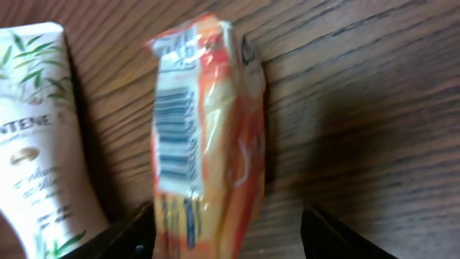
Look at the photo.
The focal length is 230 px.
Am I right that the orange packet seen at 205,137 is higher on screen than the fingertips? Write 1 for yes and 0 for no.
1
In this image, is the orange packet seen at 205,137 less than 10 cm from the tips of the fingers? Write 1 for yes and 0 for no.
1
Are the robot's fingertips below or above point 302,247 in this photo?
above
